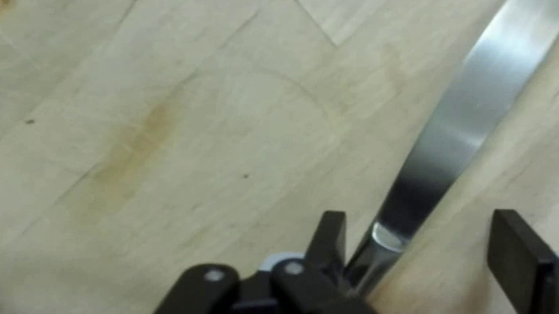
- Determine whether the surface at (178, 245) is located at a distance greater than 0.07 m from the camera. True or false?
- true
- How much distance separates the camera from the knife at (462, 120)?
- roughly 0.156 m
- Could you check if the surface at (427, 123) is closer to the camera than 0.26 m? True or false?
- true
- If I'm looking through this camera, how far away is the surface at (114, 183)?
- roughly 0.157 m
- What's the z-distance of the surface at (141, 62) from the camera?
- roughly 0.150 m
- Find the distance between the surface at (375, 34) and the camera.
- roughly 0.152 m
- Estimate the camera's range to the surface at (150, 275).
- roughly 0.163 m
